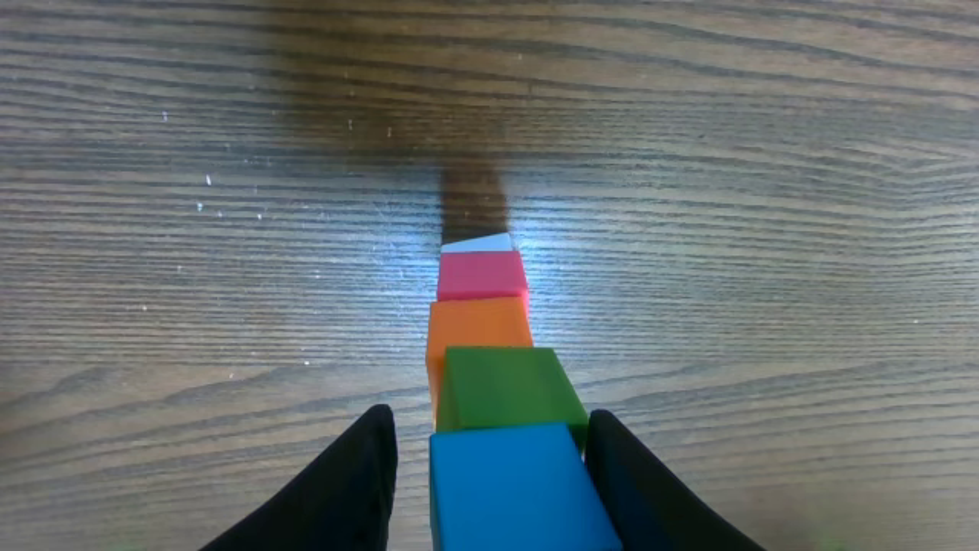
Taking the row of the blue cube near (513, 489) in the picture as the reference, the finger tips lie above it.
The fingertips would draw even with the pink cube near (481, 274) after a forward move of 2 inches.
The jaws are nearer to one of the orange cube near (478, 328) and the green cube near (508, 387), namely the green cube.
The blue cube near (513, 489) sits 3 inches from the camera.
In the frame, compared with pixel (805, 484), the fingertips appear higher.
